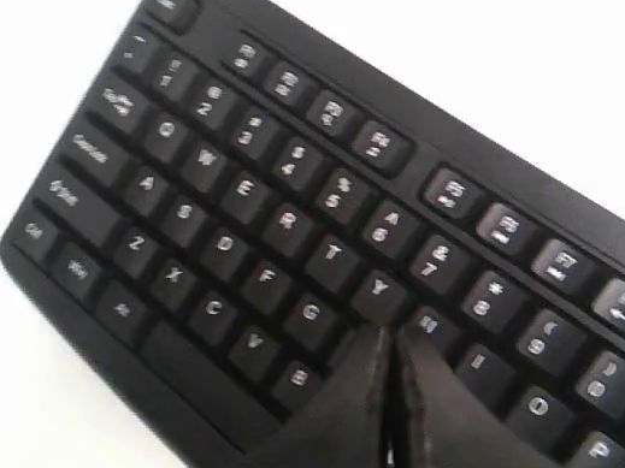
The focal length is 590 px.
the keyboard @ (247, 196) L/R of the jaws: left
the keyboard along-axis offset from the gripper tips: 87 mm
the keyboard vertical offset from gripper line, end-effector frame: 16 mm up
